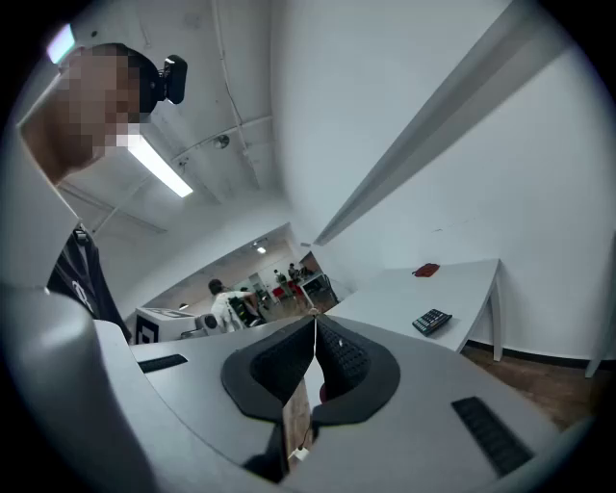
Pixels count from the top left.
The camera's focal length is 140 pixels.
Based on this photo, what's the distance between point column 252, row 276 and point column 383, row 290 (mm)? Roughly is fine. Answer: 4199
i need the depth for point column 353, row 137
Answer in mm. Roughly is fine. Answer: 658
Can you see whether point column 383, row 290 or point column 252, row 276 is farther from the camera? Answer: point column 252, row 276
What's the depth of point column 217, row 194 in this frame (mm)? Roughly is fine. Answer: 2230
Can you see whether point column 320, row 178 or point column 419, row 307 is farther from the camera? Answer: point column 320, row 178
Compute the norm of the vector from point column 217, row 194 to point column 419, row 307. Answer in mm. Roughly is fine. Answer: 2965
